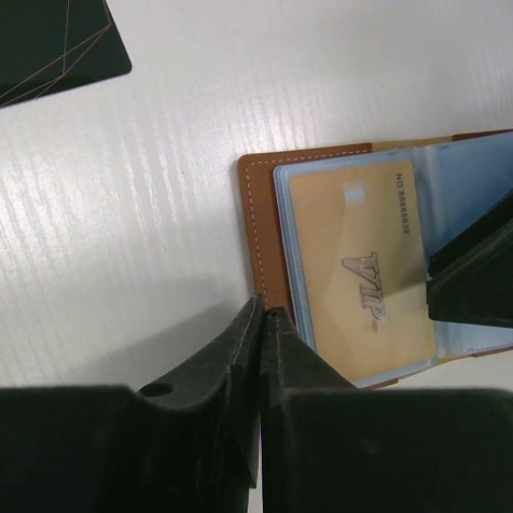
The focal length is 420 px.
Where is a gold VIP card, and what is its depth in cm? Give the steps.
Pixel: (356, 212)
Edges: (349, 168), (382, 373)
Size in pixels = sqrt((382 - 349)^2 + (373 - 168)^2) = 208 px
Real size ≈ 8.6 cm
Distance = focal length * real size / size in pixels = 420 * 8.6 / 208 = 17.4 cm
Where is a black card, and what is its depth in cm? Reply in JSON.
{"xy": [5, 53], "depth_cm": 13.5}
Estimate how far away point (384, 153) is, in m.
0.173
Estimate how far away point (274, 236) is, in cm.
16.4
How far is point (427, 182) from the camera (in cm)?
18.2
